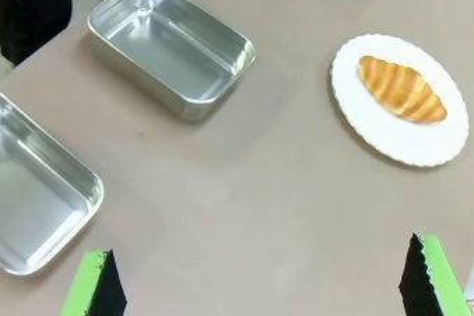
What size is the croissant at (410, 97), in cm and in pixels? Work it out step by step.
Actual size ≈ 14.1 cm
Edge pixels: (363, 57), (437, 121)
Size in the image = √((437 − 363)² + (121 − 57)²) = 98 px
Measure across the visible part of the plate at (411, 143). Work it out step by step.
Actual size ≈ 22.7 cm
Edge pixels: (345, 45), (456, 156)
Size in the image = √((456 − 345)² + (156 − 45)²) = 157 px
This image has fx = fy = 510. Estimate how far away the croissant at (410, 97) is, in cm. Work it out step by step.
Depth = focal length × actual size / size in the image = 510 × 14.1 / 98 = 73.4 cm
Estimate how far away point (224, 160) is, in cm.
58.1
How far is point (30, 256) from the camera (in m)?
0.46
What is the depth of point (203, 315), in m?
0.48
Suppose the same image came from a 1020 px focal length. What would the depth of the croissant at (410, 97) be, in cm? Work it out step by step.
Depth = focal length × actual size / size in the image = 1020 × 14.1 / 98 = 146.8 cm
